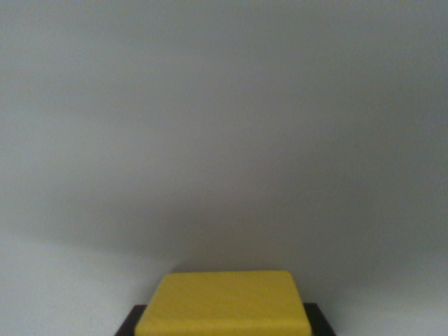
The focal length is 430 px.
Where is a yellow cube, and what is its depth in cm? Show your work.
Pixel: (257, 302)
Edges: (150, 303), (301, 303)
Size in the image = 301 - 150 = 151 px
Real size ≈ 4.1 cm
Depth = focal length × real size / size in the image = 430 × 4.1 / 151 = 11.7 cm
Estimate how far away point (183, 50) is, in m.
0.14
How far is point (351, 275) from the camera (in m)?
0.14
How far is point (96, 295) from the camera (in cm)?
14.5
